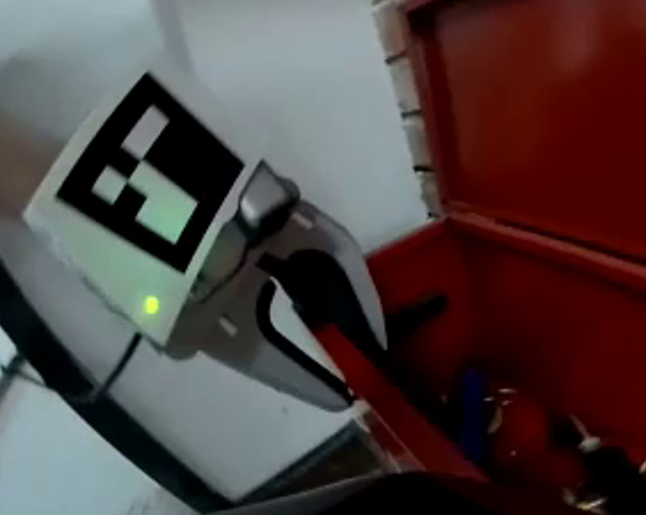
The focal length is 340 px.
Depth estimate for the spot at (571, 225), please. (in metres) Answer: 0.206
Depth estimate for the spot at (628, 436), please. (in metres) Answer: 0.195
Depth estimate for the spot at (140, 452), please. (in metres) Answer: 0.532
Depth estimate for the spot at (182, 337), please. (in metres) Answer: 0.157
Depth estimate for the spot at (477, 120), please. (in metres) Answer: 0.262
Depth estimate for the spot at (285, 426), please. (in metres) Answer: 0.625
